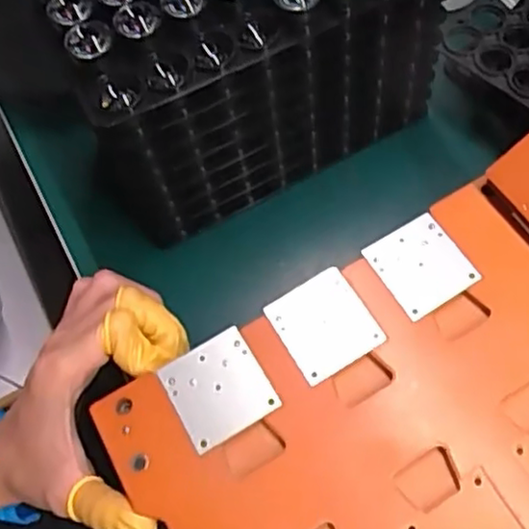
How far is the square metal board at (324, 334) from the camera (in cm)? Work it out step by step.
Edge pixels: (298, 286), (349, 365)
Physical size ≈ 4.7 cm
Size in pixels = √((349 − 298)² + (365 − 286)²) = 94 px
Focal length ≈ 670 px
Distance = focal length × physical size ÷ size in pixels = 670 × 4.7 ÷ 94 = 33.5 cm
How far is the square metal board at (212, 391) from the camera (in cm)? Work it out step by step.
Edge pixels: (178, 417), (262, 368)
Physical size ≈ 4.6 cm
Size in pixels = √((262 − 178)² + (417 − 368)²) = 97 px
Distance = focal length × physical size ÷ size in pixels = 670 × 4.6 ÷ 97 = 31.8 cm
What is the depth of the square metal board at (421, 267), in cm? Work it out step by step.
Edge pixels: (394, 230), (447, 303)
Physical size ≈ 4.7 cm
Size in pixels = √((447 − 394)² + (303 − 230)²) = 90 px
Distance = focal length × physical size ÷ size in pixels = 670 × 4.7 ÷ 90 = 35.0 cm
